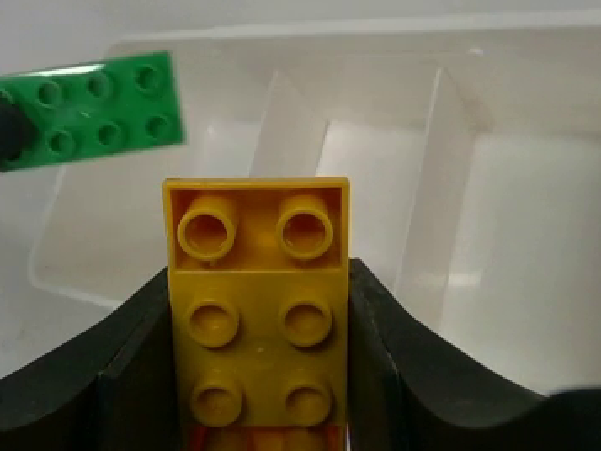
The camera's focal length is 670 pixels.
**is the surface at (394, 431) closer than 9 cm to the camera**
yes

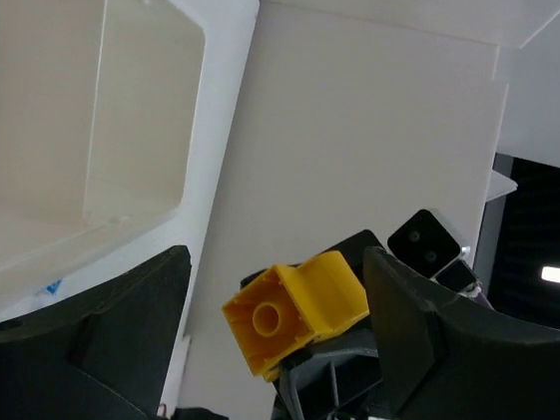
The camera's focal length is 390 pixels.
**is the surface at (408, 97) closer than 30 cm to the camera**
no

